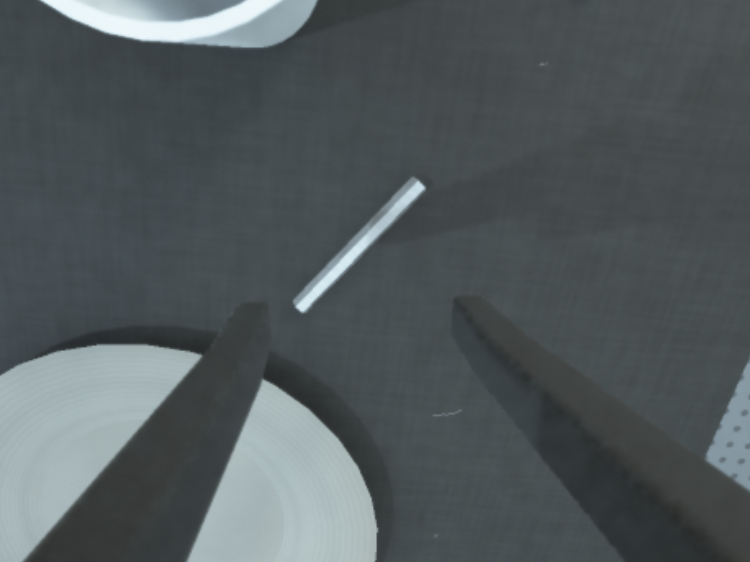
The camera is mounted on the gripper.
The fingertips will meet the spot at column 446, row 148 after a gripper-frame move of 1.6 in to the right, 1.8 in up and 2.7 in forward.
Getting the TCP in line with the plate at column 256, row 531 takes 1.9 in to the left and 6.4 in down.
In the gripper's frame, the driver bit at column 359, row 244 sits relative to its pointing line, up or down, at 0.2 in up.
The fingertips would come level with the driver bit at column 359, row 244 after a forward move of 2.5 in.
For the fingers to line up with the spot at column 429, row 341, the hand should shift 1.6 in to the right.
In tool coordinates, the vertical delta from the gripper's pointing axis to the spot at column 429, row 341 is 1.8 in down.
